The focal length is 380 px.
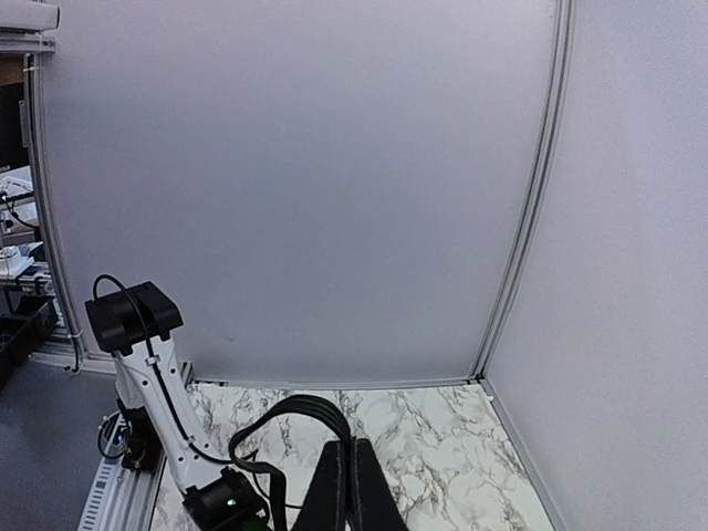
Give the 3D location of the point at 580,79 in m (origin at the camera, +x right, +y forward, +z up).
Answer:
(0.455, 0.583, 0.355)

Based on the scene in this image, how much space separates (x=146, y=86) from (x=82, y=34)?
0.19 metres

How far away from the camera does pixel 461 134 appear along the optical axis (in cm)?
68.9

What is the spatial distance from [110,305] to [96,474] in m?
0.42

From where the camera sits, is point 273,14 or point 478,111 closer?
point 273,14

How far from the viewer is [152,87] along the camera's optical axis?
587 mm

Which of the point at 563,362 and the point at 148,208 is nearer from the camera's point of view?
the point at 563,362

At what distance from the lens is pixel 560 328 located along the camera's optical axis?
2.139ft

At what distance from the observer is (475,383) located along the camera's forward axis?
0.91 m

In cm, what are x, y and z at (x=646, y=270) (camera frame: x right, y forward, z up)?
(45.4, 45.0, -1.1)

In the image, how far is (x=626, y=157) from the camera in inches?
19.23

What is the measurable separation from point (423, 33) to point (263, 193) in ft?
1.38

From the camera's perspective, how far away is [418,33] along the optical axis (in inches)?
23.55

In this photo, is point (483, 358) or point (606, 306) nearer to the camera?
point (606, 306)

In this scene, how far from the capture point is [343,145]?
0.68m

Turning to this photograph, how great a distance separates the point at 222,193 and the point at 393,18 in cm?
45.2

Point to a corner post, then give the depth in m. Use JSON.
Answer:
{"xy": [524, 221], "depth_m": 0.771}

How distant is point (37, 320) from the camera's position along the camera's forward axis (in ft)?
2.56
